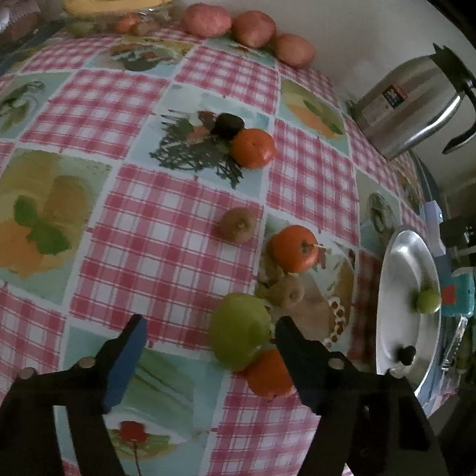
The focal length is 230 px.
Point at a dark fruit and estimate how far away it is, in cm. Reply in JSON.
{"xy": [238, 222], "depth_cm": 14.9}
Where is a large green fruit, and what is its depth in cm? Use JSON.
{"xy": [241, 319], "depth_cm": 12.8}
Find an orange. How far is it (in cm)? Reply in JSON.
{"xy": [253, 146], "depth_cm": 16.2}
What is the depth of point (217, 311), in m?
0.133
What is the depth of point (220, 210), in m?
0.173
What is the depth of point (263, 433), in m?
0.142
